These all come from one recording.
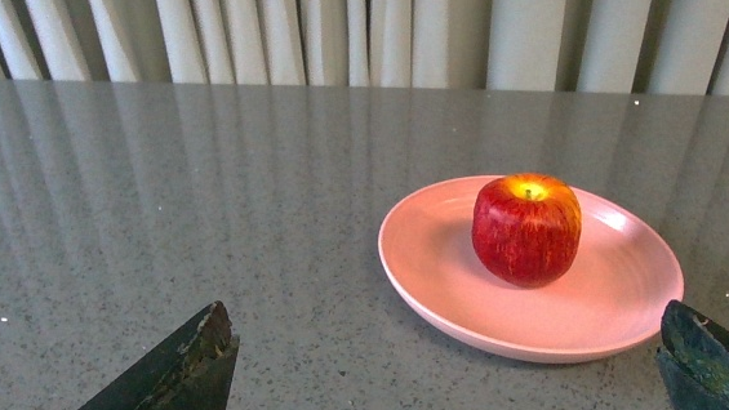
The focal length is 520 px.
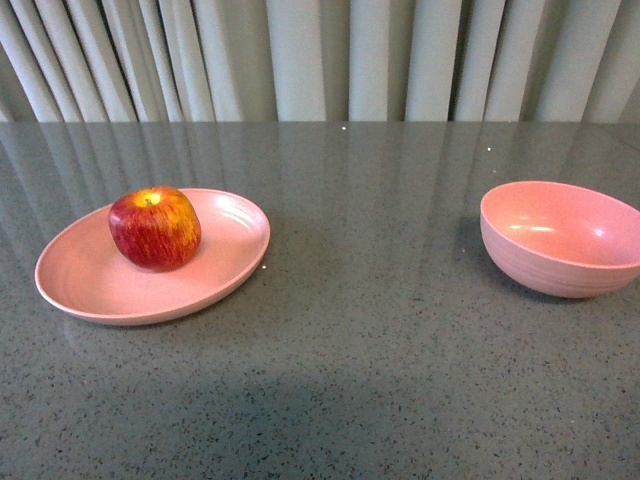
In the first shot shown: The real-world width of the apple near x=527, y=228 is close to 6.6 centimeters.
